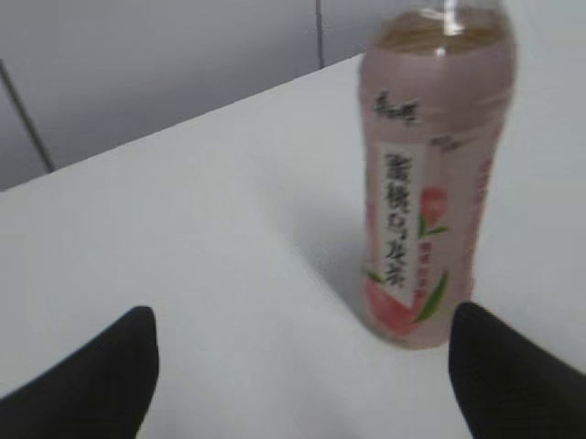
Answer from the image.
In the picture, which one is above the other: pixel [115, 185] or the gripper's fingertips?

pixel [115, 185]

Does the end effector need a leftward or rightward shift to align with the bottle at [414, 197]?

right

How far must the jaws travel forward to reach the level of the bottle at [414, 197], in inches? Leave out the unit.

2.3

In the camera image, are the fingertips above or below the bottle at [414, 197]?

below

